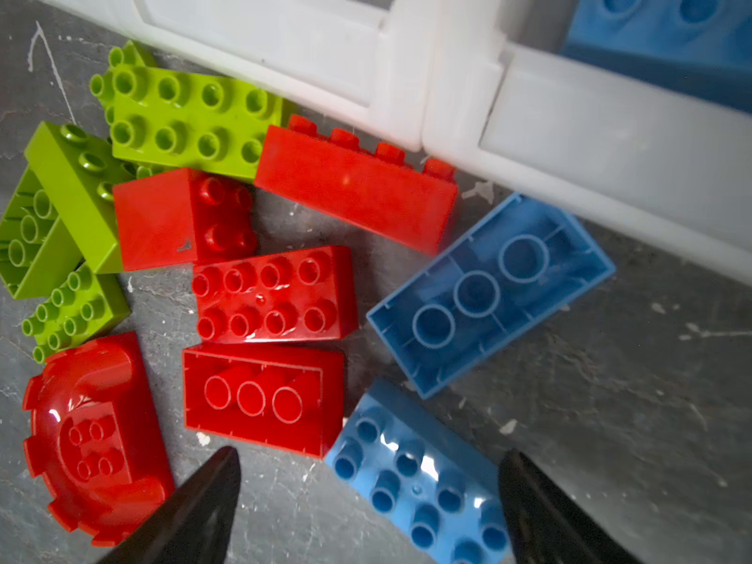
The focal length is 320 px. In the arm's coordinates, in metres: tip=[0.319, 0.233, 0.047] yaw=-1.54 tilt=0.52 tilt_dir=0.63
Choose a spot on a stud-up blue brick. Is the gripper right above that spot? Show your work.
Stud-up blue brick: pixel (418, 483)
Where the gripper would land: (383, 436)
Offset right in the image ≈ 0.012 m
Offset up in the image ≈ -0.014 m
Image right, in the arm's axes = (cos(yaw), sin(yaw)) = (cos(-1.54), sin(-1.54)) = (0.031, -1.000)
Image up, in the arm's axes = (-sin(yaw), cos(yaw)) = (1.000, 0.031)
Move = offset right · image right + offset up · image up = 0.012 · (0.031, -1.000) + (-0.014) · (1.000, 0.031) = (-0.014, -0.012) m
New position = tip + move = (0.319, 0.233) + (-0.014, -0.012) = (0.305, 0.221) m
Length of the move = √((-0.014)² + (-0.012)²) = 0.018 m
Lined up (within 0.02 m)? 0.018 < 0.02, so yes
